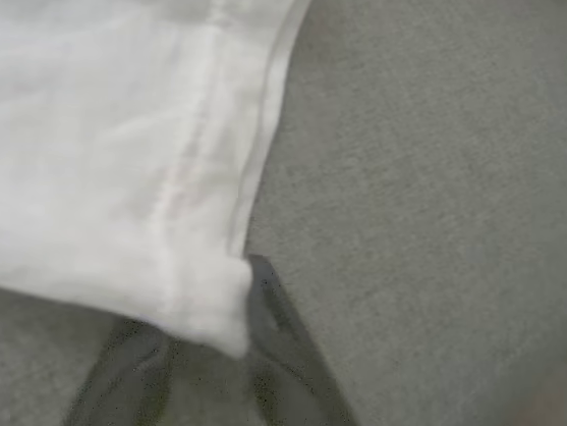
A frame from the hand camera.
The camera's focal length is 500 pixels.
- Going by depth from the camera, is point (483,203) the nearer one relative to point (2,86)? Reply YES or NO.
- NO
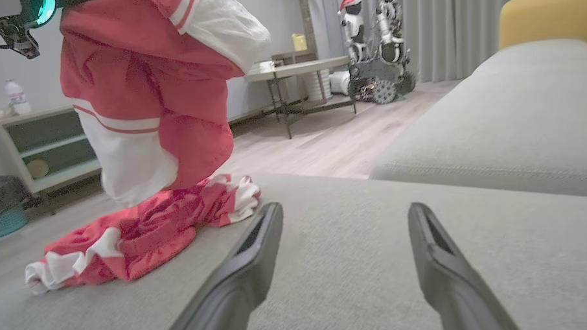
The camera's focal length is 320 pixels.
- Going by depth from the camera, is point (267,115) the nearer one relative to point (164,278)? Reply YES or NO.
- NO
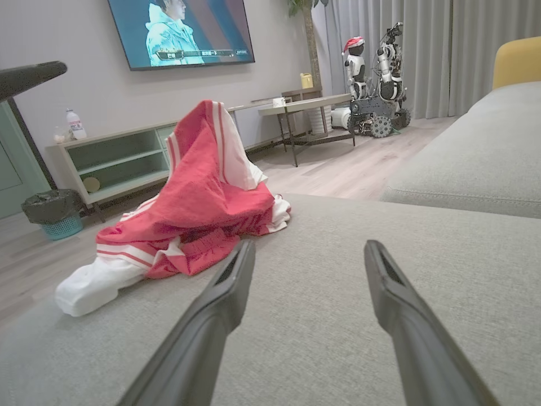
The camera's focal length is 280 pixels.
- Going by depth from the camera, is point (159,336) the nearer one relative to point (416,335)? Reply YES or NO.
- NO
